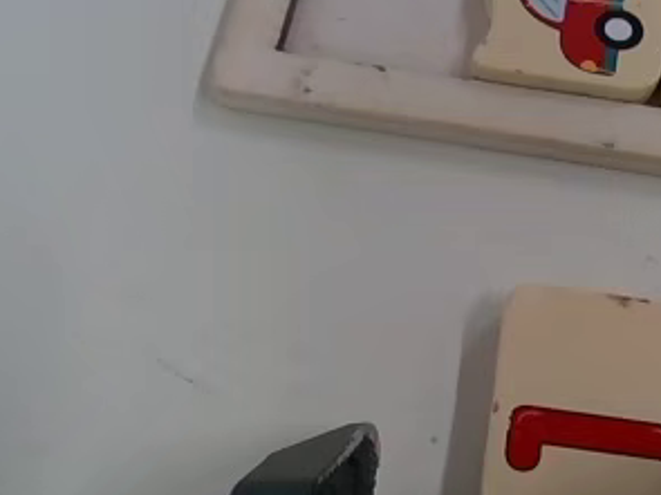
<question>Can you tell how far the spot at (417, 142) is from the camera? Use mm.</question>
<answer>In camera coordinates, the spot at (417, 142) has a depth of 128 mm.</answer>
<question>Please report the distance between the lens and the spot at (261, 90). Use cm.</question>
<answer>The spot at (261, 90) is at a depth of 13.2 cm.</answer>
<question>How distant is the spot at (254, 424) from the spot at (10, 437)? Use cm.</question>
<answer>The vector from the spot at (10, 437) to the spot at (254, 424) has a length of 2.9 cm.</answer>
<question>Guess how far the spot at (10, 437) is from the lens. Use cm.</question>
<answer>Looking through the camera, the spot at (10, 437) is about 11.2 cm away.</answer>
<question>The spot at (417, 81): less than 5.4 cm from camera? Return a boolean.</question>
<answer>false</answer>
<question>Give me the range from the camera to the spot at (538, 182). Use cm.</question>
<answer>The distance from the camera to the spot at (538, 182) is 12.3 cm.</answer>
